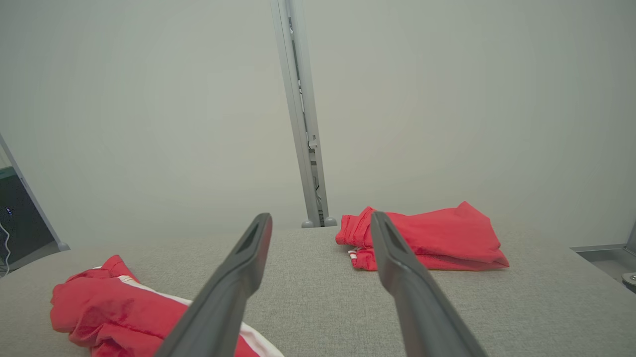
[request] Camera-to-pixel column 276, row 241 range in inches? Round it.
[reply] It's roughly 17 inches from the lens.
[request] What is the distance between the camera and pixel column 148, row 281 in inches? Round it.
[reply] Roughly 14 inches.
[request] Depth reading at pixel column 120, row 38 in inches? Round it.
[reply] Depth: 24 inches.
[request] Would you say pixel column 306, row 15 or pixel column 86, row 157 is farther from the camera?
[reply] Pixel column 86, row 157, I'd say.
[request] What's the depth of pixel column 397, row 287 in this frame in inches? Round it.
[reply] Its depth is about 3 inches.
[request] For this image, determine the depth of pixel column 101, row 109. In inches, please. Round it.
[reply] Depth: 27 inches.
